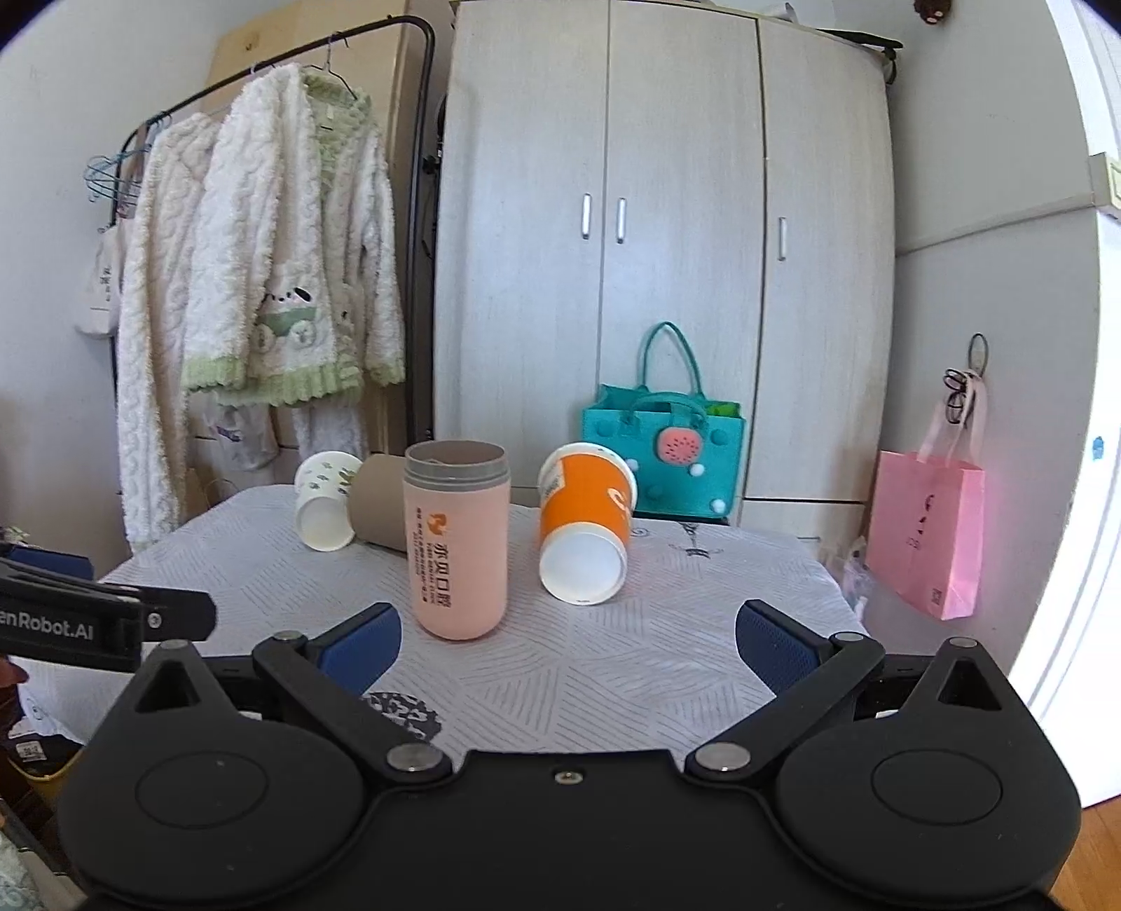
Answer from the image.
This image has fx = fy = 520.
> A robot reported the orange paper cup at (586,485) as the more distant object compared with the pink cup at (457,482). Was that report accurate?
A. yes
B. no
A. yes
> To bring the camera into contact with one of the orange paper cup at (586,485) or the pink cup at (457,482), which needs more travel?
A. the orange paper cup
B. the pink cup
A. the orange paper cup
